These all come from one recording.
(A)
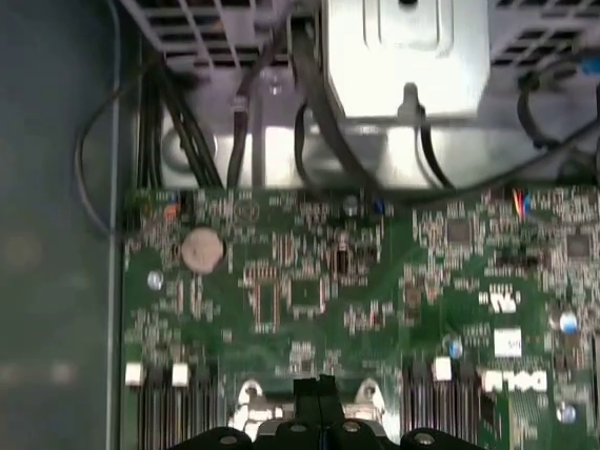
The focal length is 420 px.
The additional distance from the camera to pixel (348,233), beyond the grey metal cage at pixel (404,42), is 7.0 cm.
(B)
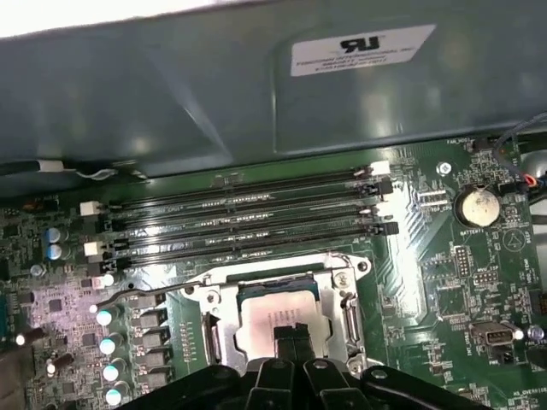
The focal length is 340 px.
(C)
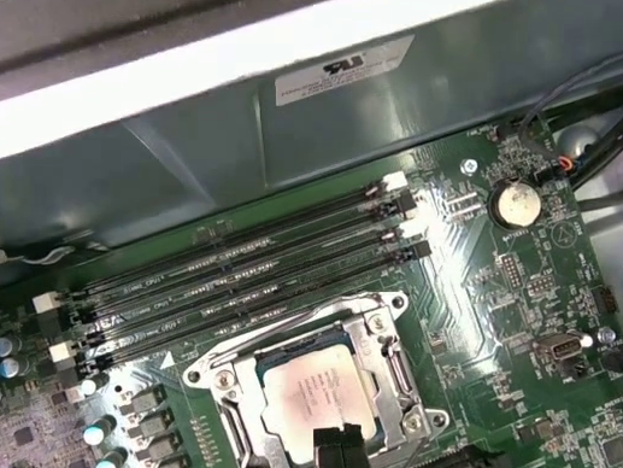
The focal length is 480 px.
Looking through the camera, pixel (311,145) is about 15.8 cm away.
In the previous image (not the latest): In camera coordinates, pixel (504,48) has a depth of 8.5 cm.
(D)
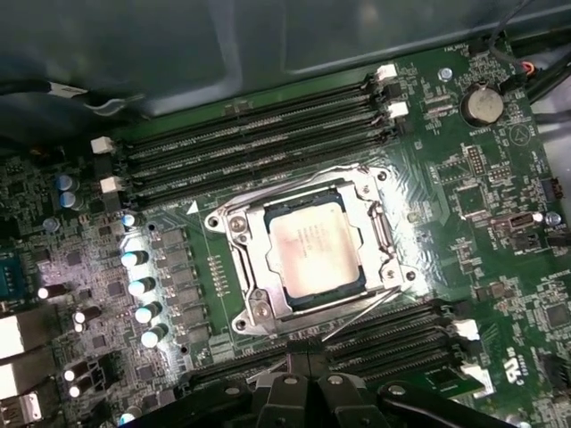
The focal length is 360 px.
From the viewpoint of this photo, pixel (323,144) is 19.3 cm away.
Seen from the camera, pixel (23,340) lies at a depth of 15.4 cm.
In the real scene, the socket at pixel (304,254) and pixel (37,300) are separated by 14.0 cm, point to point.
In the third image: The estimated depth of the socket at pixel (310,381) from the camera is 19.8 cm.
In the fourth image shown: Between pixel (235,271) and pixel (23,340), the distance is 9.9 cm.
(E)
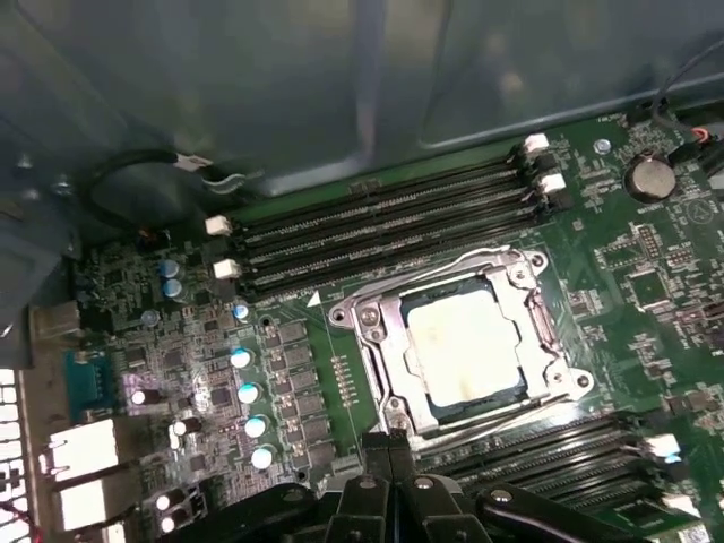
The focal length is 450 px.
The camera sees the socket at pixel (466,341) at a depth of 19.0 cm.
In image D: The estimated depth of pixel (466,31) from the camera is 19.3 cm.
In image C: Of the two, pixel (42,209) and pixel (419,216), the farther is pixel (419,216).
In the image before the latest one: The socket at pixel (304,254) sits 18.2 cm from the camera.
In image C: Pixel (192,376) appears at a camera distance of 20.2 cm.
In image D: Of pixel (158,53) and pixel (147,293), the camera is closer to pixel (158,53).
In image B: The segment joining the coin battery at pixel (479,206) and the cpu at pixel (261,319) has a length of 12.9 cm.
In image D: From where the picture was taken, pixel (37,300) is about 18.1 cm away.
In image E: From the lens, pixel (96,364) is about 19.2 cm away.
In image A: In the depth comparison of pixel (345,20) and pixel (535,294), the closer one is pixel (345,20).
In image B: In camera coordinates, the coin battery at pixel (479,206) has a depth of 17.8 cm.
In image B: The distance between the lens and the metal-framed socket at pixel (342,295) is 17.7 cm.
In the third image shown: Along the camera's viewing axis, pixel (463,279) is 21.5 cm out.
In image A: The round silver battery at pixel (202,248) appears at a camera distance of 19.5 cm.
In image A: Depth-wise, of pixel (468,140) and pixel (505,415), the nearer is pixel (505,415).
